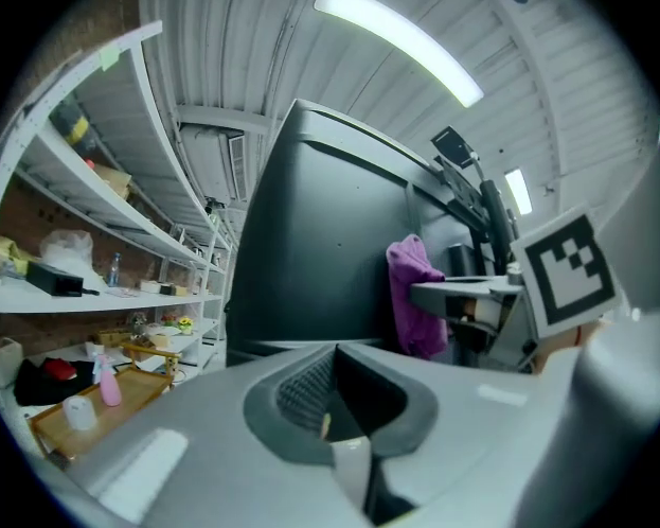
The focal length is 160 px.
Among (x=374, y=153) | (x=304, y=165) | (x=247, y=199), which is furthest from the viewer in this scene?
(x=247, y=199)

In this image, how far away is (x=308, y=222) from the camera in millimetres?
208

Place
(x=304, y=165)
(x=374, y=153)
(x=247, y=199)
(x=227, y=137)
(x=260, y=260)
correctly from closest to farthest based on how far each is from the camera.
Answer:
1. (x=260, y=260)
2. (x=304, y=165)
3. (x=374, y=153)
4. (x=227, y=137)
5. (x=247, y=199)

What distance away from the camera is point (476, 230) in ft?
1.052

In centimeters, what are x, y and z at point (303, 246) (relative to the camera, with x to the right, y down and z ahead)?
(-3.3, -2.2, 19.7)

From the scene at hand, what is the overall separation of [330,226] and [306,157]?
131 mm

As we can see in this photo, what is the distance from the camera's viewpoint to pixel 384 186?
0.288 m

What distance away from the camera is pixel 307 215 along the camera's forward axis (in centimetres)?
20.9

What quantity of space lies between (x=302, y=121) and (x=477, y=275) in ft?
1.739

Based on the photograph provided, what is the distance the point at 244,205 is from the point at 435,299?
10.249 ft

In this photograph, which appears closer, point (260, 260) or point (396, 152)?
point (260, 260)

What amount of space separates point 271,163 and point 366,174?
0.558 feet

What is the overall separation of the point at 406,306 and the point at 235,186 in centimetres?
249.4

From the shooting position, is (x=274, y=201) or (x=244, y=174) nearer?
(x=274, y=201)

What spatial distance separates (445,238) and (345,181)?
0.272 meters

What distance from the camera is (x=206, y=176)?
1.663 m

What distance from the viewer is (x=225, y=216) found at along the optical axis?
2610 millimetres

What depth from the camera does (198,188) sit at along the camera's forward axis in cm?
181.3

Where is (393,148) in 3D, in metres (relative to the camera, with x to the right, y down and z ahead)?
(0.169, -0.308, 0.358)

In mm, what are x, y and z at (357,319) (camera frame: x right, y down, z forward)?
(35, 71, 197)

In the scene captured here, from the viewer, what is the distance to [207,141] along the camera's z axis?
1.172 meters

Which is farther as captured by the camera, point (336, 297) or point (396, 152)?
point (396, 152)

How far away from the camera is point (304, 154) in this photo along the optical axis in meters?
0.236
